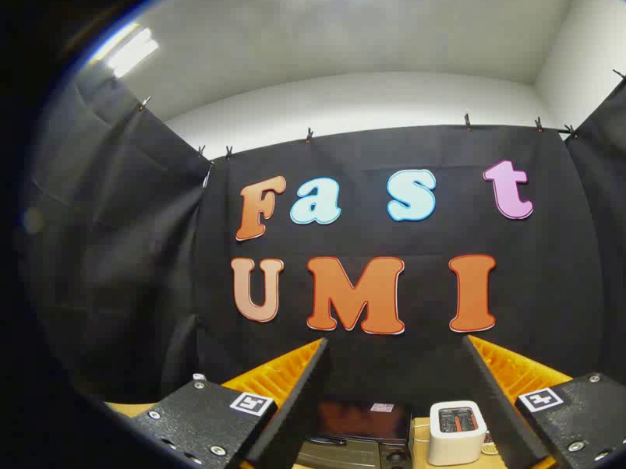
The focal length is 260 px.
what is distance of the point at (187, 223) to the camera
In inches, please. 50.9 inches
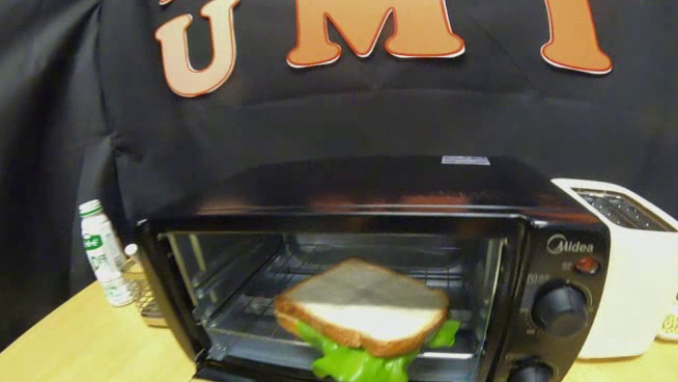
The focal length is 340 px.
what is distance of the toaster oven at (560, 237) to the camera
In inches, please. 5.7 inches
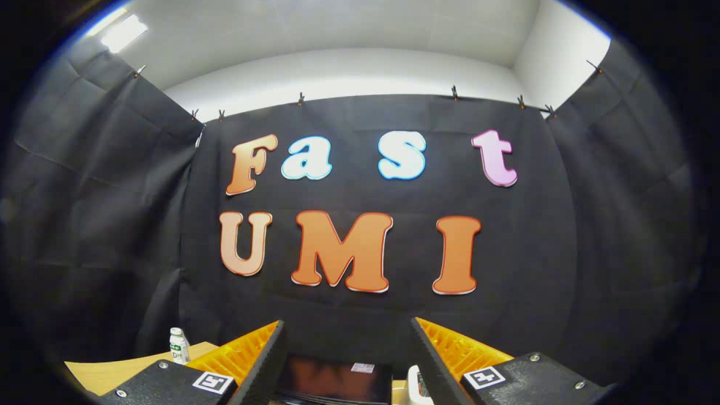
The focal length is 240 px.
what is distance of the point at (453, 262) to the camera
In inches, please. 28.9 inches
